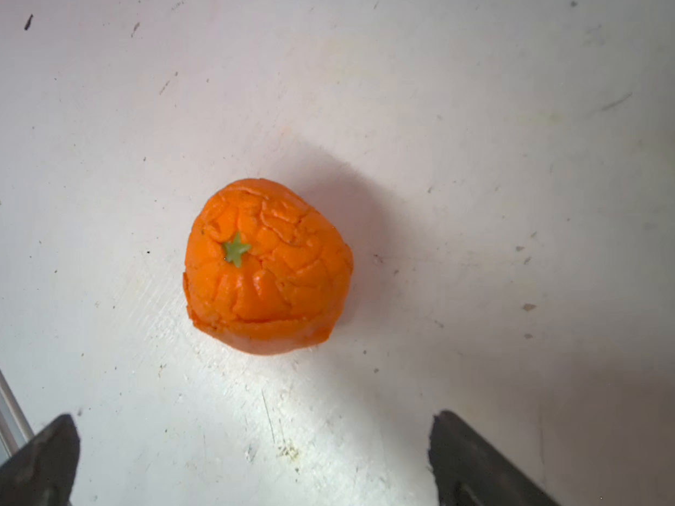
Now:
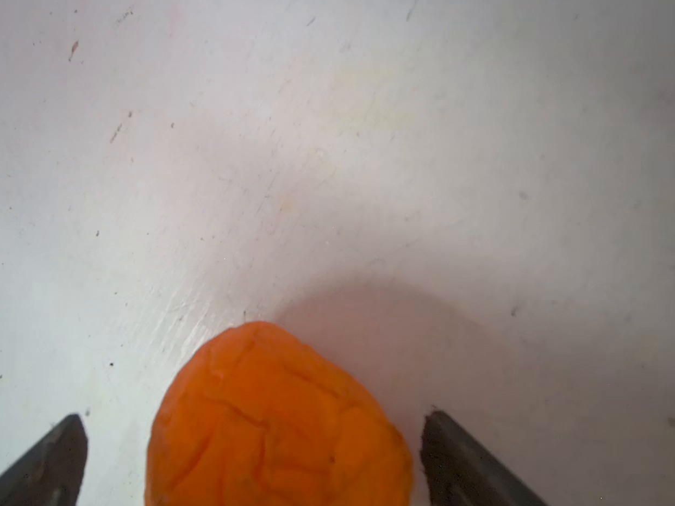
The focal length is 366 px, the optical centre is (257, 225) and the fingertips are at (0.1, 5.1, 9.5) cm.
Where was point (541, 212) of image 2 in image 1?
[449, 127]
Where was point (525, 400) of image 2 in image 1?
[433, 245]
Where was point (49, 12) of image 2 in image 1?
[118, 2]
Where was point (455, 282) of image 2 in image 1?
[394, 174]
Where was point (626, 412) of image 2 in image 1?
[493, 246]
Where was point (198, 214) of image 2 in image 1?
[222, 140]
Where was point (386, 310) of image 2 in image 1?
[349, 196]
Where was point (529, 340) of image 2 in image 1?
[438, 207]
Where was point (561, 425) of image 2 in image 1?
[454, 258]
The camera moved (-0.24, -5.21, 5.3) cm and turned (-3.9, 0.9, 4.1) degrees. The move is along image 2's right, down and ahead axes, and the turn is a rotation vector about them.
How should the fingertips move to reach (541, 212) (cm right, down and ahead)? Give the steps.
Same point in image 1: (449, 127)
Lens distortion: small
Corrected for the turn = (449, 127) rotated by (3.9, -0.9, -4.1) degrees = (437, 87)
Shift in y = 87 - 212 = -125 px
Pixels from centre = 87 - 225 = -138 px
Depth = (focal length * move down - pixels from centre * move ahead) / shift = (366 * (-5.21) - (-138) * 5.3) / (-125) = (-1906.86 - (-731.4)) / (-125) = -1175.46 / (-125) = 9.4 cm
Right of the camera = (x - centre x) * depth / focal length = (541 - 257) * 9.4 / 366 = 7.3 cm
Down from the camera = (y - centre y) * depth / focal length = (212 - 225) * 9.4 / 366 = -0.3 cm
Offset = (right, down, depth) - fingertips = (7.3, -0.3, 9.4) - (0.1, 5.1, 9.5) = (7.2, -5.4, -0.1) cm
Is that point where the fingertips would close? no
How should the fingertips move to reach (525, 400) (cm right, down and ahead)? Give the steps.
Same point in image 1: (433, 245)
Lens distortion: small
Corrected for the turn = (433, 245) rotated by (3.9, -0.9, -4.1) degrees = (426, 208)
Shift in y = 208 - 400 = -192 px
Pixels from centre = 208 - 225 = -17 px
Depth = (focal length * move down - pixels from centre * move ahead) / shift = (366 * (-5.21) - (-17) * 5.3) / (-192) = (-1906.86 - (-90.1)) / (-192) = -1816.76 / (-192) = 9.5 cm
Right of the camera ~ 7.0 cm
Down from the camera ~ 4.2 cm
Offset = (right, down, depth) - fingertips = (7.0, 4.2, 9.5) - (0.1, 5.1, 9.5) = (6.9, -0.9, 0.0) cm
Is that point where the fingertips would close? no
